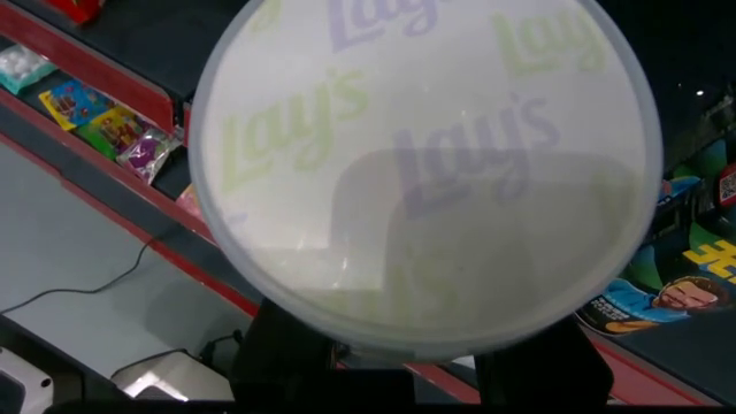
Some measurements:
From the lens, the point at (227, 311) is about 1.187 m away.
Measured in 3D, the distance from the point at (676, 265) to the point at (54, 167) is 1.582 m.
A string stretched from the point at (205, 377) to the point at (139, 232) would measure 0.540 m.
From the lens, the point at (54, 167) is about 1.241 m away.
